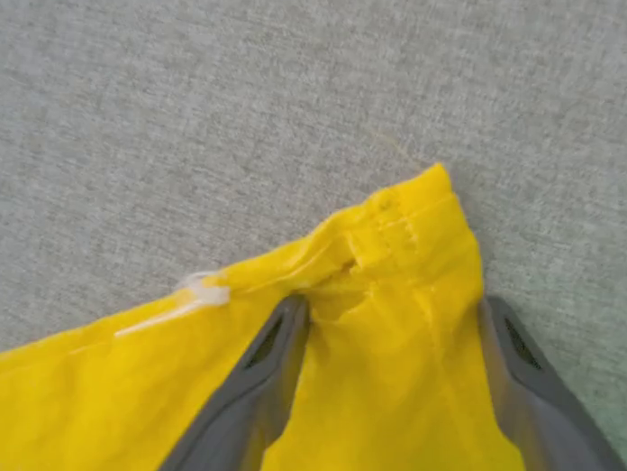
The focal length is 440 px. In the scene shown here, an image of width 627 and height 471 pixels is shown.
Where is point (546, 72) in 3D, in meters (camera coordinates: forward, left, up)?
(0.096, -0.052, 0.037)

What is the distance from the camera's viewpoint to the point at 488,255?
0.093 m

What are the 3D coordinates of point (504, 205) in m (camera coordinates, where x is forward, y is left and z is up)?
(0.093, -0.042, 0.007)

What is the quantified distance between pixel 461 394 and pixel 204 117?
0.096 meters

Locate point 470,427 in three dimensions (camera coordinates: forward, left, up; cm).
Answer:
(9.6, -3.7, -4.5)

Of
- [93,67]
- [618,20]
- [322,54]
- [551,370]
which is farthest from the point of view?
[93,67]

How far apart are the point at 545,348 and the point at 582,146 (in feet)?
0.145

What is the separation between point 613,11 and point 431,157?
0.052m

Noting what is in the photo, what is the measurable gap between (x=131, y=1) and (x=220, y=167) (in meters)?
0.064

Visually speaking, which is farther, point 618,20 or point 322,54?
point 322,54

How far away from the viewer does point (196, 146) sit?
0.410 feet

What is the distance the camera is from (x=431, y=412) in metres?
0.099

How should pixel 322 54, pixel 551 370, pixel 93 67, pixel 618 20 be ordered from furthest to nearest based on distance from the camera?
pixel 93 67
pixel 322 54
pixel 618 20
pixel 551 370

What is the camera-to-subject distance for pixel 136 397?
0.404 feet

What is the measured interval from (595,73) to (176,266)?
0.359ft

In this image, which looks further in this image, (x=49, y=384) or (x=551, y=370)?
(x=49, y=384)

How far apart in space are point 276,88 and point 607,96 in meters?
0.078

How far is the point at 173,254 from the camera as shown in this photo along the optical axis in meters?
0.122

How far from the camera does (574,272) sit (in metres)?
0.085

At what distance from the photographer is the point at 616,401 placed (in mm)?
77

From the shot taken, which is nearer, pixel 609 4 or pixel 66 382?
pixel 609 4

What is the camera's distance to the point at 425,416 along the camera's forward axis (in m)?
0.099

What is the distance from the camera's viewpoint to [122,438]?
4.83 inches
